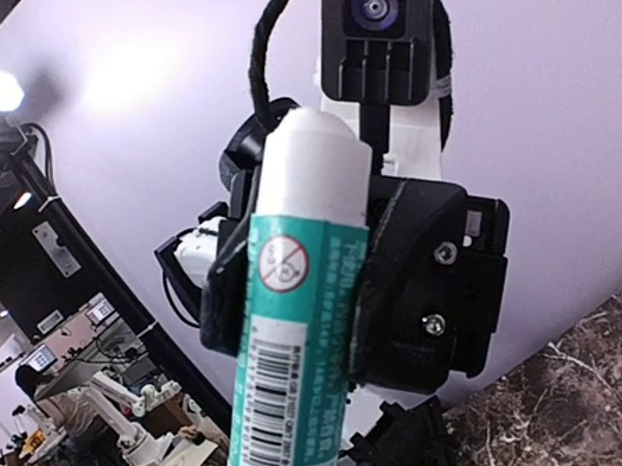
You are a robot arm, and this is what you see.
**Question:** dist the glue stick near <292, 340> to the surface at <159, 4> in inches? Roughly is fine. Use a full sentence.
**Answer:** distance from the glue stick near <292, 340> to the surface at <159, 4> is roughly 26 in

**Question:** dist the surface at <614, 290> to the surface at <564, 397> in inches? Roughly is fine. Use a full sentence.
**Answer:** distance from the surface at <614, 290> to the surface at <564, 397> is roughly 9 in

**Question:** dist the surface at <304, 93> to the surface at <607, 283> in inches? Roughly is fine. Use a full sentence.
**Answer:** distance from the surface at <304, 93> to the surface at <607, 283> is roughly 21 in

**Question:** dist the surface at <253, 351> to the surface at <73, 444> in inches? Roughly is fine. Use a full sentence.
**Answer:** distance from the surface at <253, 351> to the surface at <73, 444> is roughly 142 in

